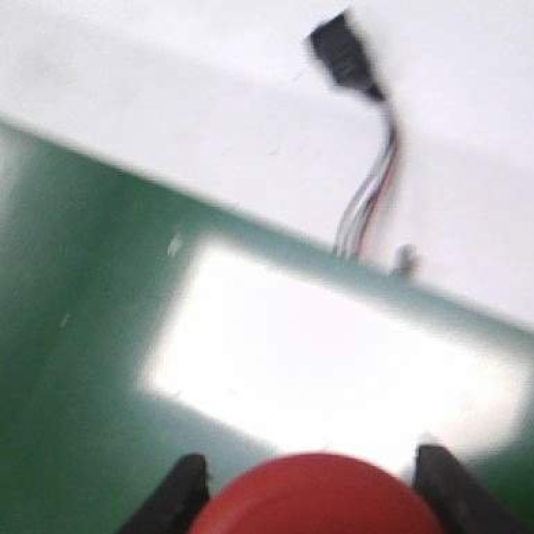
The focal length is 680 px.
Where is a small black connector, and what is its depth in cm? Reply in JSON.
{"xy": [336, 45], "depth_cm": 29.3}
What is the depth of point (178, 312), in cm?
21.5
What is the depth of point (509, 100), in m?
0.285
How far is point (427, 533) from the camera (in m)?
0.085
